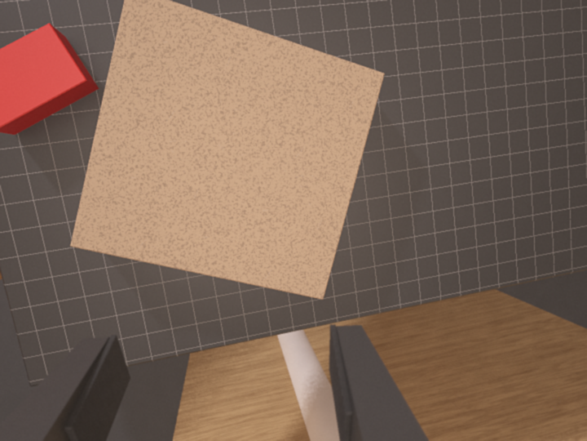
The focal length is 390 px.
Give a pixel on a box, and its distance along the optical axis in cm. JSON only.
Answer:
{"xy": [224, 150], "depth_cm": 26.7}

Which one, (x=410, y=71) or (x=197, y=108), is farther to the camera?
(x=410, y=71)

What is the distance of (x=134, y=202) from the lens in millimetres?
261

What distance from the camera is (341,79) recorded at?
0.274 metres

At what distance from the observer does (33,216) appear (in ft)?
0.956

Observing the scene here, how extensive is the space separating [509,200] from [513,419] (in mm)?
536

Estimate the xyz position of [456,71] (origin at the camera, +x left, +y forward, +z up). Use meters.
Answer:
(-0.140, 0.334, 0.127)

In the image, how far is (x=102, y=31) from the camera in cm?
28.5

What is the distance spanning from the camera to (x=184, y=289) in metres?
0.317

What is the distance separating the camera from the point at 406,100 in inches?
12.97

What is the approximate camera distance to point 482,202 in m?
0.353

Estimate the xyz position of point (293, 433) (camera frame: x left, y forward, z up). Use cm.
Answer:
(-0.1, 73.8, -40.2)

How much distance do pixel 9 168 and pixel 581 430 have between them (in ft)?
2.832

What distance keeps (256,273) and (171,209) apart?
0.243 ft

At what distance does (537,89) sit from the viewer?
0.349m

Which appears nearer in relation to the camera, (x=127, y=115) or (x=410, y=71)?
(x=127, y=115)

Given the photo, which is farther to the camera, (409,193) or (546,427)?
(546,427)

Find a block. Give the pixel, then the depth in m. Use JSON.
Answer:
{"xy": [39, 78], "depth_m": 0.257}

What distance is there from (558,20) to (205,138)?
12.88 inches
